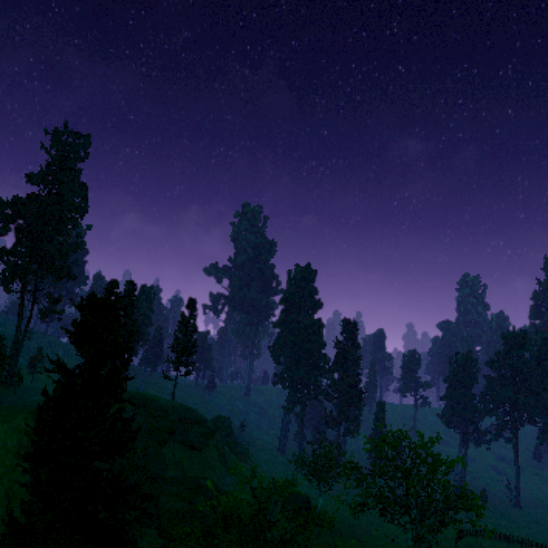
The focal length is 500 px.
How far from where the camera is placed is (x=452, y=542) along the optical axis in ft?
242

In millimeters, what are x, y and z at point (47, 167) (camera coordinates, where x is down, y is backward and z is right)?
(-17080, -75285, -36844)

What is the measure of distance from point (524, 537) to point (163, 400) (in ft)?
193

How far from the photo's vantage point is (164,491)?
55164 millimetres

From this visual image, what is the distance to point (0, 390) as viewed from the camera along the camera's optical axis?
66437mm

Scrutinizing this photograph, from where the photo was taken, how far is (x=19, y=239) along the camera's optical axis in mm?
74829

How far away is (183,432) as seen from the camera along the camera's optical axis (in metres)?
69.6

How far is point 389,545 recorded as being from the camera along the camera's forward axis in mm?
67946

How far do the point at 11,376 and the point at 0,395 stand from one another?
6375 mm

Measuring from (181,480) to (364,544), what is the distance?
25.2m

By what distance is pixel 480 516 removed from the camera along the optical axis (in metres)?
45.8

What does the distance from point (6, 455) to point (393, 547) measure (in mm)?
49543

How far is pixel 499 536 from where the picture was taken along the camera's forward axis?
7735 cm

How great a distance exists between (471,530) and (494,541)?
3.63 meters

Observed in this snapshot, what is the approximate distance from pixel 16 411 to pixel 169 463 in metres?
20.7

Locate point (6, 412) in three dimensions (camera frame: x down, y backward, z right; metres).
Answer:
(16.70, -57.16, -32.62)

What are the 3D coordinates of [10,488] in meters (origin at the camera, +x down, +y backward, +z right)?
(22.23, -49.45, -27.74)

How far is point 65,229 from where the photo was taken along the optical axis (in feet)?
247
